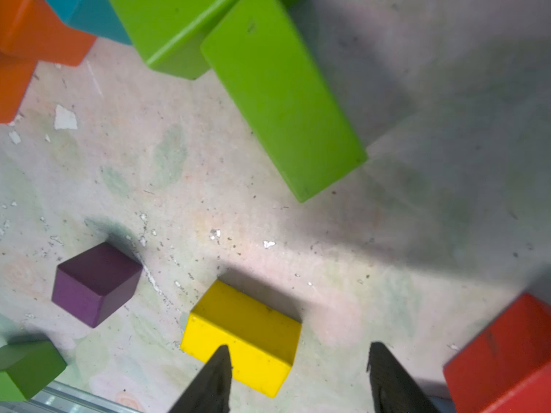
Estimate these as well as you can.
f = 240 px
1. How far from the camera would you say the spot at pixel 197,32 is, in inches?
3.3
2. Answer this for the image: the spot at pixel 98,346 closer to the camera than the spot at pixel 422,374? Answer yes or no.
No.
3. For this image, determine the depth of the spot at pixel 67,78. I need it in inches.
5.4
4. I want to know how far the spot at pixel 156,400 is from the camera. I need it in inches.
8.3
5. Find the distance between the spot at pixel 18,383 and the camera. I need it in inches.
7.8
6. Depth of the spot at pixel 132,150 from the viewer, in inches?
5.5
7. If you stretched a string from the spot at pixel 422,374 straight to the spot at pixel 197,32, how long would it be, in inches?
7.4
